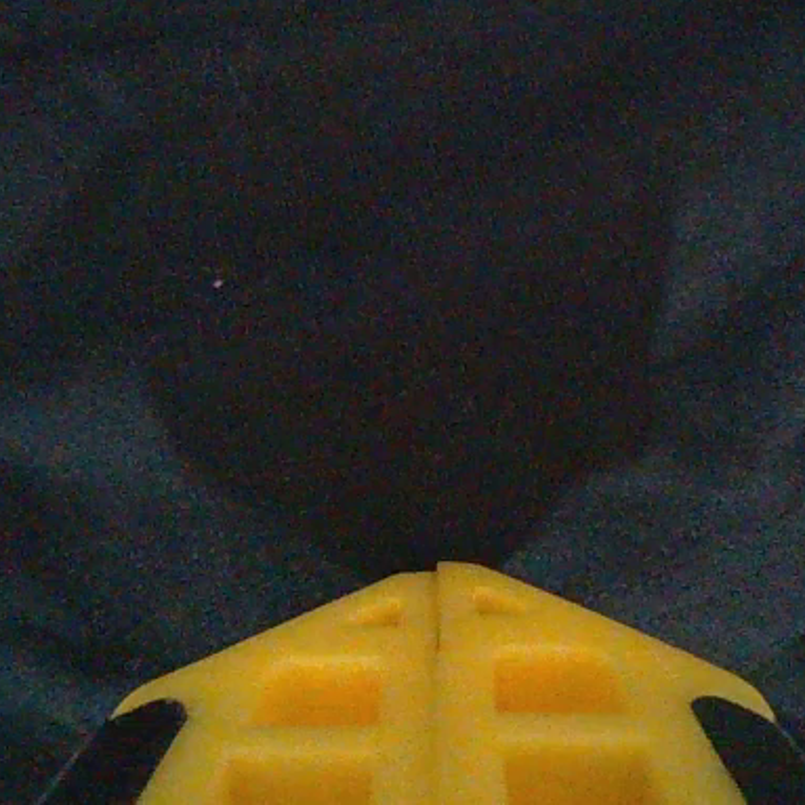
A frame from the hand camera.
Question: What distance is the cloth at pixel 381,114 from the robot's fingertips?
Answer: 5.8 cm.

